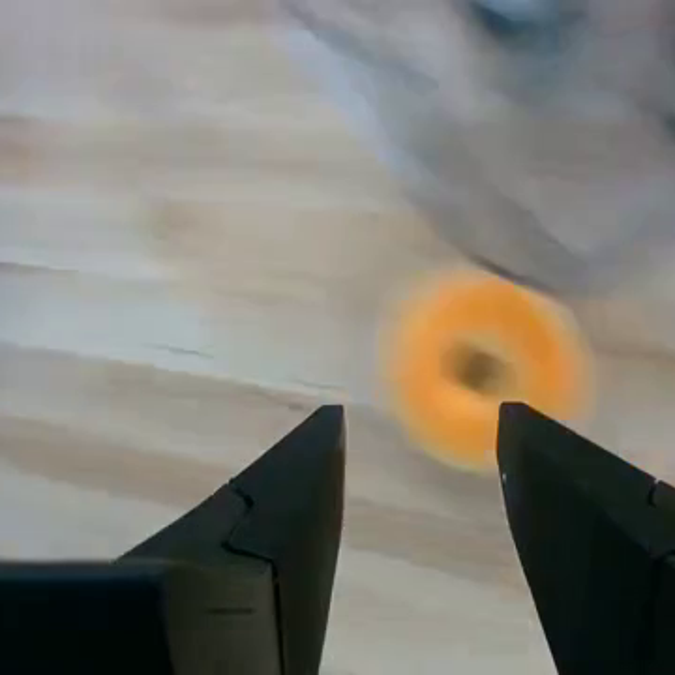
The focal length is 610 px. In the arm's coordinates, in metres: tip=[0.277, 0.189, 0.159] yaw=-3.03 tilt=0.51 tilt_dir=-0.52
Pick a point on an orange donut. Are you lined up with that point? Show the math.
Orange donut: pixel (484, 345)
Where the gripper would land: (554, 362)
Error right in the picture: about -0.028 m
Error up in the picture: about 0.005 m
Picture right, in the arm's axes = (cos(yaw), sin(yaw)) = (cos(-3.03), sin(-3.03)) = (-0.994, -0.111)
Picture up, in the arm's axes = (-sin(yaw), cos(yaw)) = (0.111, -0.994)
Move = error right * picture right + error up * picture up = -0.028 * (-0.994, -0.111) + 0.005 * (0.111, -0.994) = (0.028, -0.002) m
Target = tip + move = (0.277, 0.189) + (0.028, -0.002) = (0.305, 0.187) m
Distance to move = sqrt(0.028^2 + (-0.002)^2) = 0.028 m
Lined up (within 0.02 m)? 0.028 >= 0.02, so no
